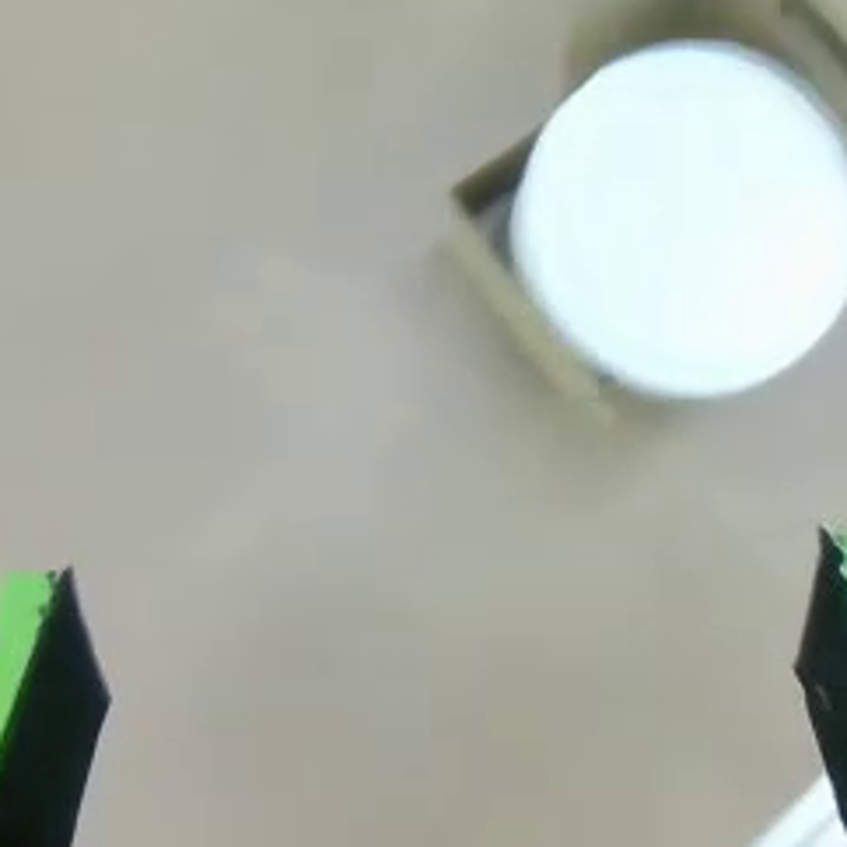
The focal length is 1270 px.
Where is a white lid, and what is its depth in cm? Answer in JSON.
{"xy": [691, 197], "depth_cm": 31.4}
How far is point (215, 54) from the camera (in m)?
0.510
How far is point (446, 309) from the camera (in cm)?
49.2
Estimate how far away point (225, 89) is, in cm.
50.7
